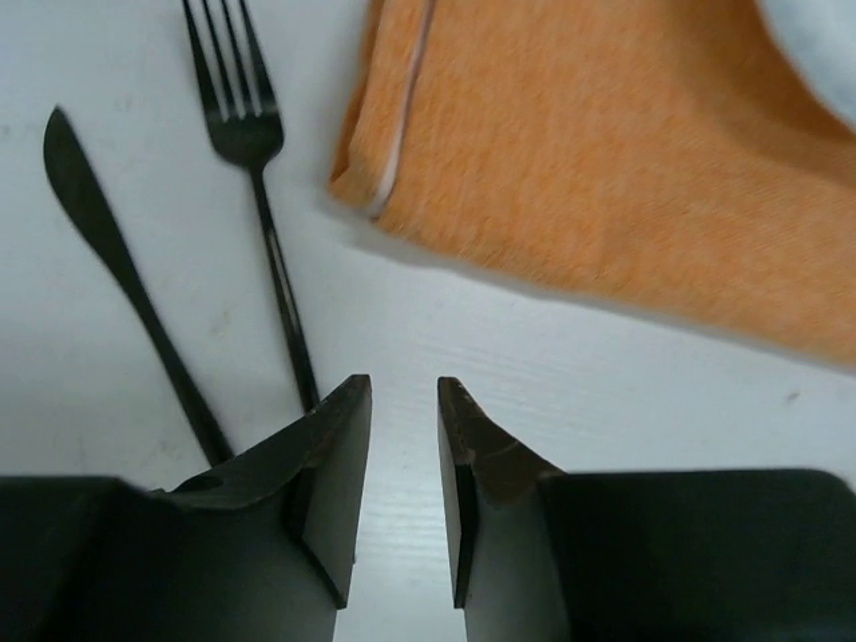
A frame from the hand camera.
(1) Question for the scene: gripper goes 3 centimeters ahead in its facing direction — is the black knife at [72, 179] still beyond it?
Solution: yes
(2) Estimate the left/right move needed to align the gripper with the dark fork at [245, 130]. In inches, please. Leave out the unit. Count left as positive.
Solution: +2.4
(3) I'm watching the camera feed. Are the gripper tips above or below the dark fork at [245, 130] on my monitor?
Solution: below
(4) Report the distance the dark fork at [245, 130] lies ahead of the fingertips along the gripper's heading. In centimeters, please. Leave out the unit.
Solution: 9.2
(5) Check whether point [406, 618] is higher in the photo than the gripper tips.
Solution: no
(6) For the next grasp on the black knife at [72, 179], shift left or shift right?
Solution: left
